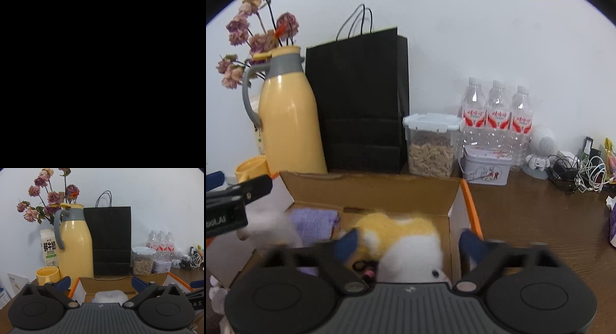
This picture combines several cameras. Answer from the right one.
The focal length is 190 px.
Q1. How much extra depth does the seed container at column 431, row 146 have over the purple cloth at column 314, row 223 (millimetres)?
A1. 117

Q2. How much extra depth does the surface at column 396, row 197 have over the surface at column 471, row 228 (millimetres)?
A2. 105

Q3. How much extra depth does the tin at column 487, row 167 have over the surface at column 460, row 205 (millimetres)?
A3. 133

